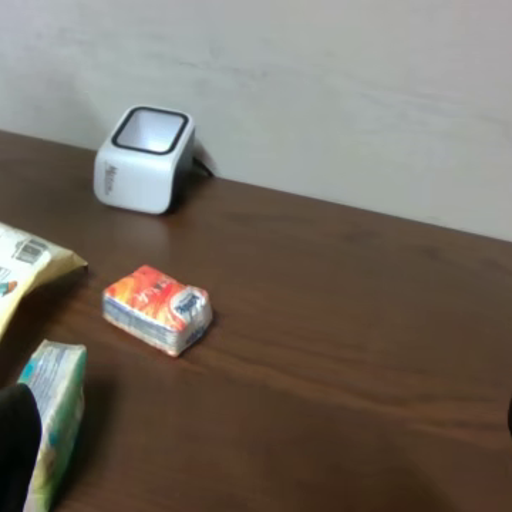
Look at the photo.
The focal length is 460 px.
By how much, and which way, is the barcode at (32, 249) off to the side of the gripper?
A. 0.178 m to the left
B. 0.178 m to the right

A

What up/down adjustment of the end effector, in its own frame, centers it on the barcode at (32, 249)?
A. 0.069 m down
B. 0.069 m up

A

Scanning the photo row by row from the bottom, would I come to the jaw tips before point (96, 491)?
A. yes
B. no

B

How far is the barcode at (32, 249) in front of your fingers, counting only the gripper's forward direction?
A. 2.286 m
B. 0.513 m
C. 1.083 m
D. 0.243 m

D

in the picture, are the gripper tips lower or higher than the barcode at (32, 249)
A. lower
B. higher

A

